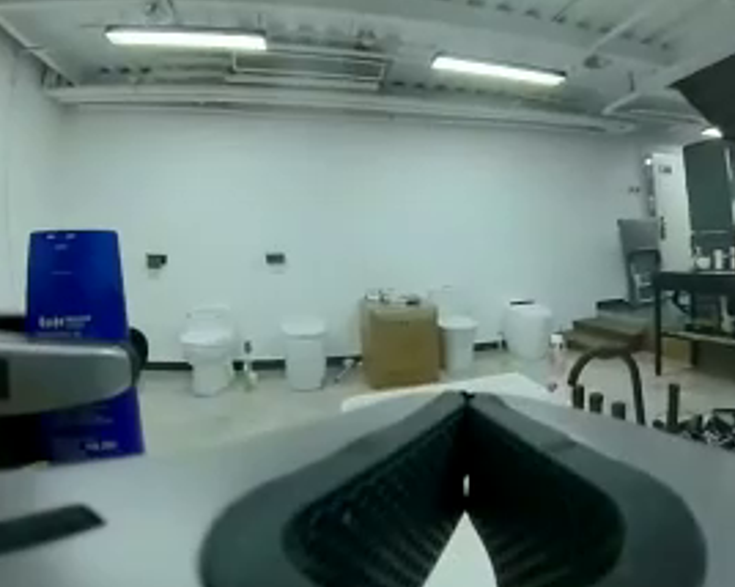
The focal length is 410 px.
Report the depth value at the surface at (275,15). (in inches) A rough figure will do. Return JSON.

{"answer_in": 106}

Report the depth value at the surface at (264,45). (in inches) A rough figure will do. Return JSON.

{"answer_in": 102}

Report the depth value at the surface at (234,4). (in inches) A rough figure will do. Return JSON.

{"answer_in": 89}

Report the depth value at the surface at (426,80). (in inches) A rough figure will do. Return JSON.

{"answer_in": 148}

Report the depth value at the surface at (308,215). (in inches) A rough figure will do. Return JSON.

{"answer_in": 157}

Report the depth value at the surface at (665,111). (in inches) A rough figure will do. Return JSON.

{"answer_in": 137}

